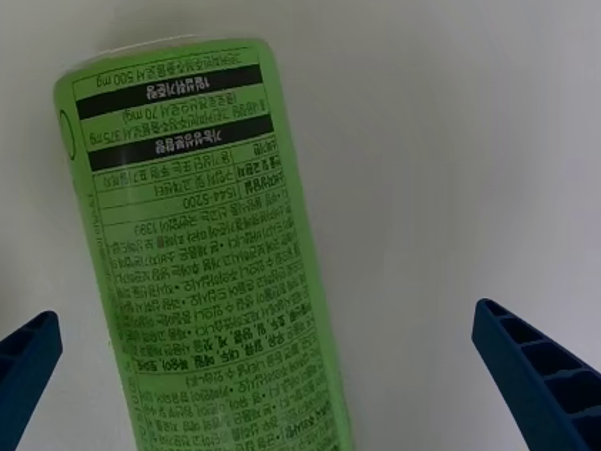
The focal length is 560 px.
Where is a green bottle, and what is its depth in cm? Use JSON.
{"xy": [190, 194], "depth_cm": 13.4}
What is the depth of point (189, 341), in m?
0.136
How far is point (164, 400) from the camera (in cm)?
13.9
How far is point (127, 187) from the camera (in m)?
0.135
